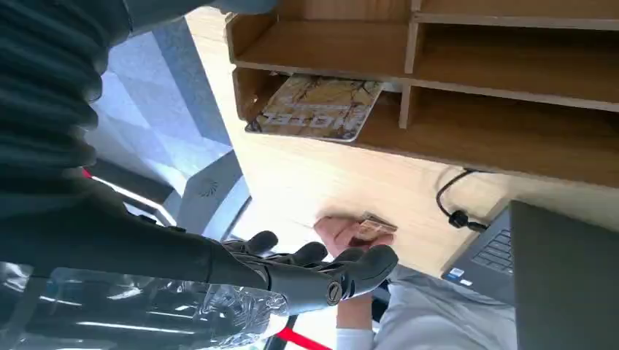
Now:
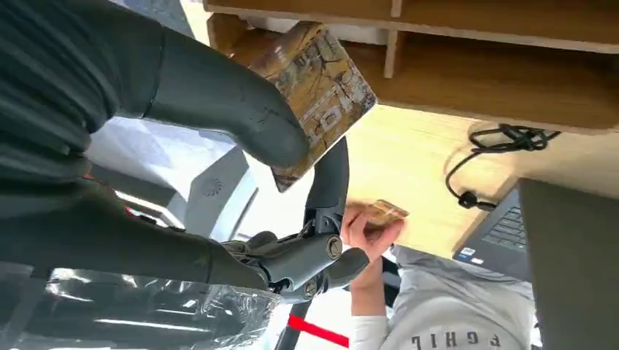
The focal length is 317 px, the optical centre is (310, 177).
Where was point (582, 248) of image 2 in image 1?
[571, 278]
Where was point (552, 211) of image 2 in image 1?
[543, 238]
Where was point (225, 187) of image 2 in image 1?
[220, 188]
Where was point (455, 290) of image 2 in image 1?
[444, 310]
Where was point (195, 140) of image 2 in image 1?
[196, 139]
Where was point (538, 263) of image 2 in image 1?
[523, 292]
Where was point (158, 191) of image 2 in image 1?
[155, 188]
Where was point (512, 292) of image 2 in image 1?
[501, 316]
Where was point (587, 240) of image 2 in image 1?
[577, 271]
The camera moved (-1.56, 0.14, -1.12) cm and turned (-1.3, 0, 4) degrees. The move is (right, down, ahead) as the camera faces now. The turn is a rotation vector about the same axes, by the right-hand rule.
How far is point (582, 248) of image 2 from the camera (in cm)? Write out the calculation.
Match in image 1: (571, 278)
Lens distortion: small
Without the rotation = (571, 278) rotated by (1.3, 0, -4) degrees = (575, 252)
Disparity in x = 575 - 582 = -7 px, too small to triangulate
Estimated depth: about 27.7 cm
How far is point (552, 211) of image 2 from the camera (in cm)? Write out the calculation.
Match in image 1: (543, 238)
Lens distortion: small
Without the rotation = (543, 238) rotated by (1.3, 0, -4) degrees = (546, 214)
Disparity in x = 546 - 552 = -6 px, too small to triangulate
Estimated depth: about 31.1 cm
